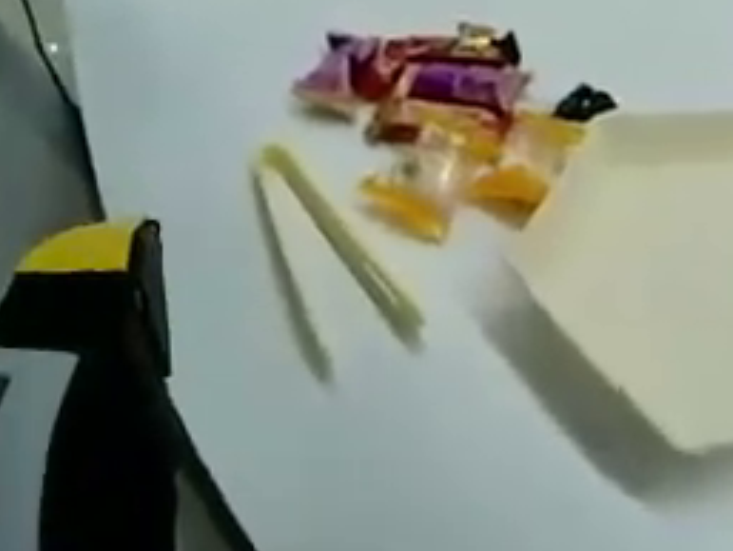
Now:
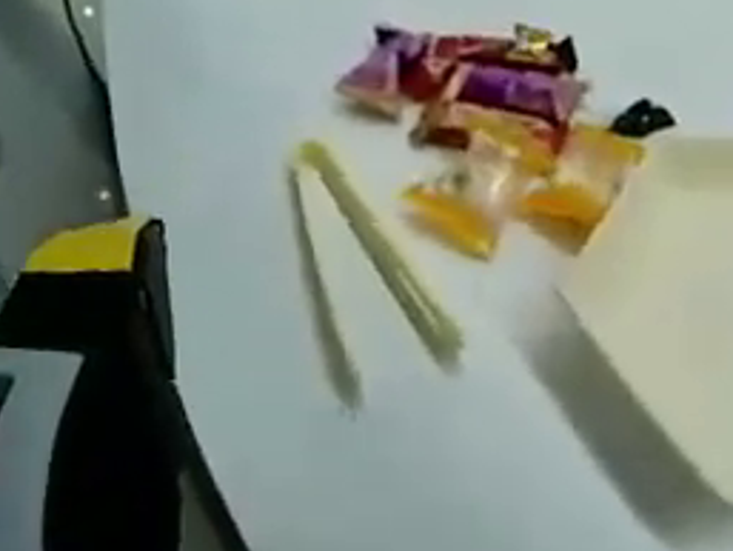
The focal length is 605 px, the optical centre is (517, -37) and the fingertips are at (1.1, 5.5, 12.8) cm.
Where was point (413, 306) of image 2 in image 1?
[376, 289]
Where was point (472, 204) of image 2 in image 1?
[423, 192]
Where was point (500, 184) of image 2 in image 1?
[449, 171]
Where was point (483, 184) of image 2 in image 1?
[432, 173]
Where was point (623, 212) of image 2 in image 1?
[565, 191]
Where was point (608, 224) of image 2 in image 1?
[551, 202]
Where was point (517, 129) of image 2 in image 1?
[465, 121]
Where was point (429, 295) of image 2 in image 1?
[389, 278]
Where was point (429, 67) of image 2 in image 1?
[379, 68]
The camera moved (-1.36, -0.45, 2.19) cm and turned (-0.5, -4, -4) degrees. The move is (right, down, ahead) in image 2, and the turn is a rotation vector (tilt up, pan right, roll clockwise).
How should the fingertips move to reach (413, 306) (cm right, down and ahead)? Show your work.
In image 1: (376, 289)
Lens distortion: too large to triangulate
Estimated depth ~ 23.4 cm
Right of the camera ~ -4.6 cm
Down from the camera ~ 15.2 cm
From the fingertips = (right, down, depth) - fingertips = (-4.6, 15.2, 23.4) - (1.1, 5.5, 12.8) = (-5.7, 9.7, 10.6) cm
Between the fingers? no
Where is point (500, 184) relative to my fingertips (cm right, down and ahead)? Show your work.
In image 1: (449, 171)
Lens distortion: small
With the camera's turn undone = (449, 171) rotated by (0.5, 4, 4) degrees = (478, 160)
Shift in y = 160 - 184 = -24 px
Pixels from centre = 160 - (-37) = 197 px
Depth = (focal length * move down - pixels from centre * move ahead) / shift = (605 * (-0.45) - 197 * 2.19) / (-24) = (-272.25 - 431.43) / (-24) = -703.68 / (-24) = 29.3 cm
Right of the camera ~ -0.9 cm
Down from the camera ~ 11.2 cm
From the fingertips = (right, down, depth) - fingertips = (-0.9, 11.2, 29.3) - (1.1, 5.5, 12.8) = (-2.0, 5.7, 16.5) cm
Between the fingers? no
